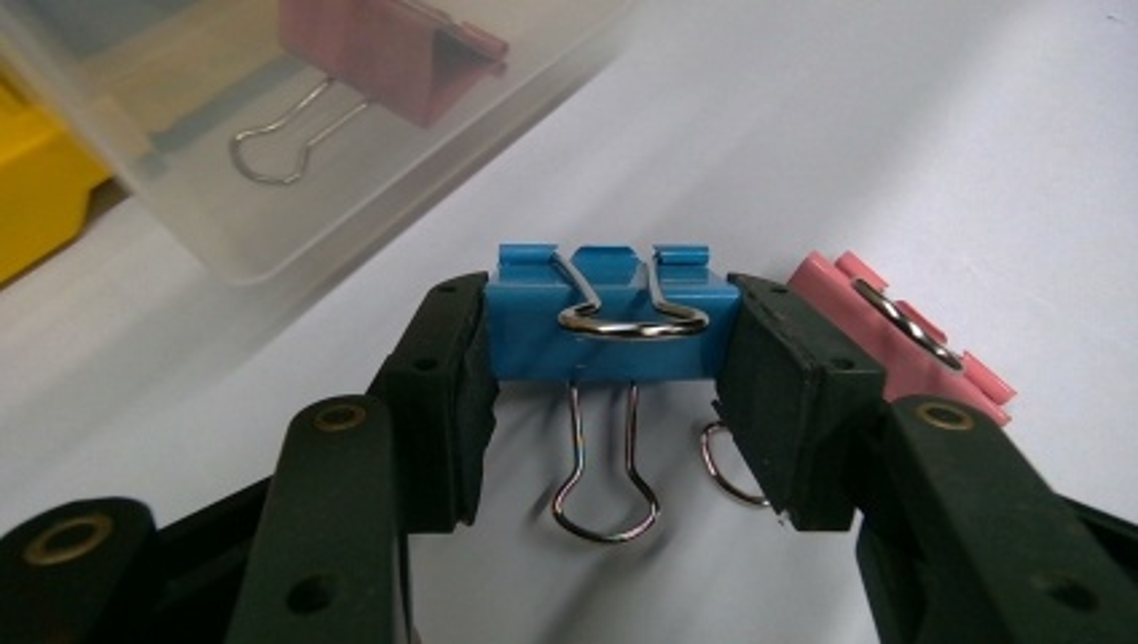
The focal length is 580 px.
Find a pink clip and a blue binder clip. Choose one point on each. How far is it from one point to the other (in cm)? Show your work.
Pink clip: pixel (844, 288), depth ≈ 10.5 cm
Blue binder clip: pixel (642, 301), depth ≈ 9.7 cm
Offset across the image ≈ 3.8 cm
Depth offset = 10.5 - 9.7 = 0.8 cm
Distance = √(offset across the image² + depth offset²) = √(3.8² + 0.8²) = 3.9 cm
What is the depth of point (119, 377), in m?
0.12
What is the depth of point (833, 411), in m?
0.07
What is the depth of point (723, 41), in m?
0.17
